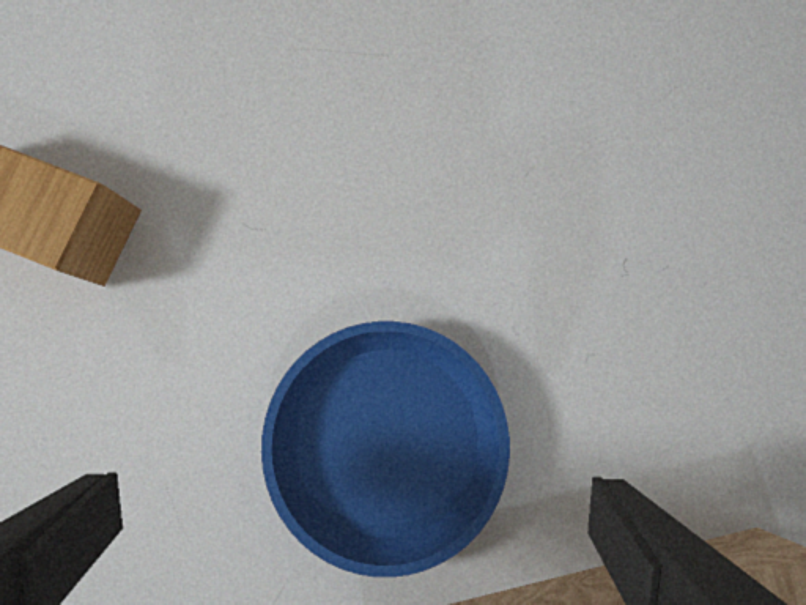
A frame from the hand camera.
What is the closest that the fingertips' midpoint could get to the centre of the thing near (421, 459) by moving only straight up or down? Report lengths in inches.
0.4
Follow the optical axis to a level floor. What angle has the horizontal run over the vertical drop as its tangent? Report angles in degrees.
9
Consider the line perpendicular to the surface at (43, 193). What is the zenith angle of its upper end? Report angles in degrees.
0
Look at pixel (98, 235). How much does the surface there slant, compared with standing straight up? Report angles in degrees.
0
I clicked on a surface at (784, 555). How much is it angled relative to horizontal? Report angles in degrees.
88
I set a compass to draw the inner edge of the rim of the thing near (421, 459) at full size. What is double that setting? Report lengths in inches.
2.4
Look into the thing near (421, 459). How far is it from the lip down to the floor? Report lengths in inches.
0.4
